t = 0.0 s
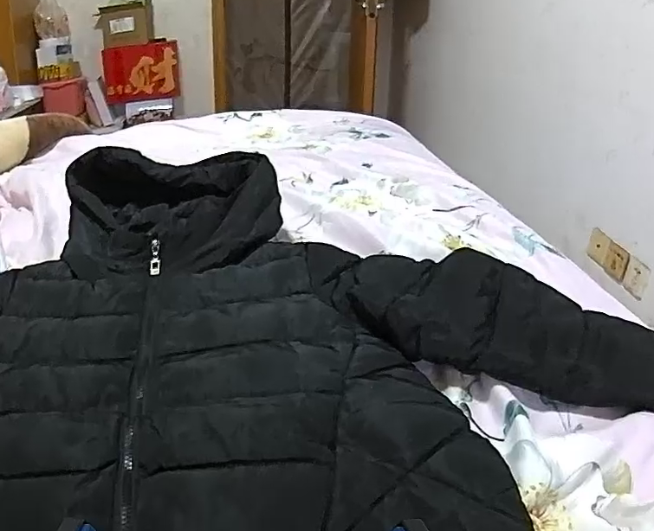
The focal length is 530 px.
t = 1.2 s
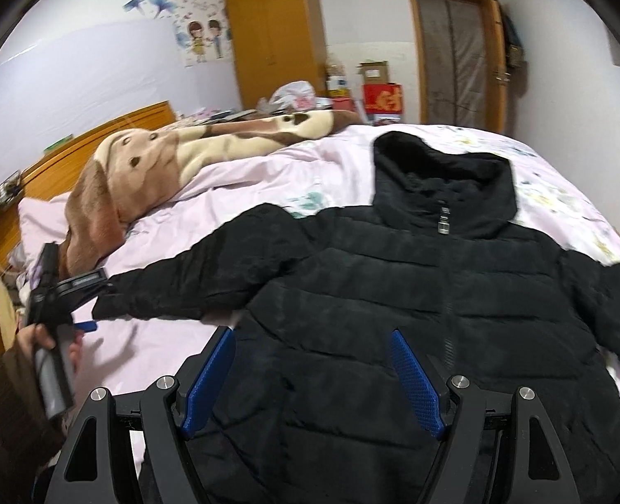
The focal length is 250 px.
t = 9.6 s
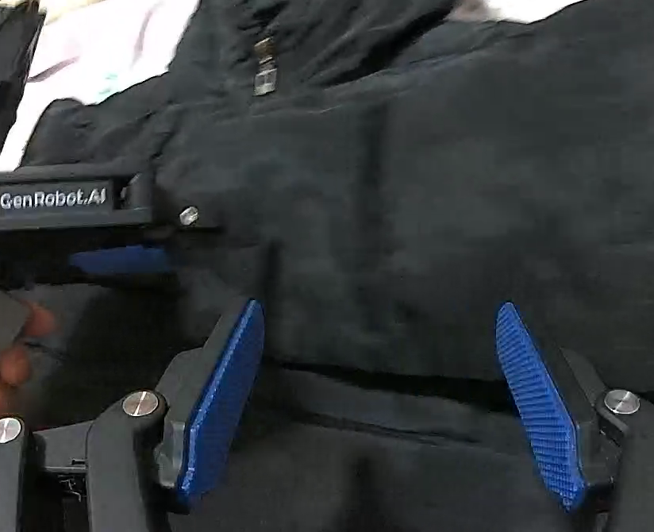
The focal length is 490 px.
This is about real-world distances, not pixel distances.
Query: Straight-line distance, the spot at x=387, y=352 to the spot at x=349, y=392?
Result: Around 2.9 cm, point to point.
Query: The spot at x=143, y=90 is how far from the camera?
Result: About 42.5 cm from the camera.
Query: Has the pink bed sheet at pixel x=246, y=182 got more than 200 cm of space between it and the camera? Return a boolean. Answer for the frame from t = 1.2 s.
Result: false
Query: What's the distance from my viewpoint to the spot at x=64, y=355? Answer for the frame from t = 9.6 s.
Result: It's 26.2 cm away.
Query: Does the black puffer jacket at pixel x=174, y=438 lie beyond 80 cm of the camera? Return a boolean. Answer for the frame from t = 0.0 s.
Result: false
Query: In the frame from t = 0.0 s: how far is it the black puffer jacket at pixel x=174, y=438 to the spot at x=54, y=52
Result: They're about 269.1 cm apart.
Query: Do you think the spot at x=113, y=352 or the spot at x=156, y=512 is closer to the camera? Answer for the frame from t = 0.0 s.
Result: That's the spot at x=156, y=512.
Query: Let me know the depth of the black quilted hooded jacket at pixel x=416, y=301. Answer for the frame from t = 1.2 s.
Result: 26.8 cm or so.
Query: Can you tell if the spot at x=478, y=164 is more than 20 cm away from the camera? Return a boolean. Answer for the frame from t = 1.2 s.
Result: true
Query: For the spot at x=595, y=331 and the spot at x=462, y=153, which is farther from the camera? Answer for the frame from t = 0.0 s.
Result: Probably the spot at x=462, y=153.
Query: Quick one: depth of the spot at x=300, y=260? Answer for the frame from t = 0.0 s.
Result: I'd estimate 61.6 cm.
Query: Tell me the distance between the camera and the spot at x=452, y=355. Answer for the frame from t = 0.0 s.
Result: Looks like 46.4 cm.
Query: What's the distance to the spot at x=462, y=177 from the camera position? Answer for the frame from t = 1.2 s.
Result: Roughly 42.6 cm from the viewpoint.
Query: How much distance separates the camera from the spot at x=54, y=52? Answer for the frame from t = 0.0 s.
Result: It's roughly 236.5 cm from the lens.
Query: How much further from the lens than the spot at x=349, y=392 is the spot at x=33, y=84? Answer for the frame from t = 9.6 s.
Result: The spot at x=33, y=84 is 47.2 cm farther back.
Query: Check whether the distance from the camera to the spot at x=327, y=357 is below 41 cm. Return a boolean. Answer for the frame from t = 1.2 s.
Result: true
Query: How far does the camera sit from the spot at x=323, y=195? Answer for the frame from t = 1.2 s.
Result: 53.4 cm from the camera.
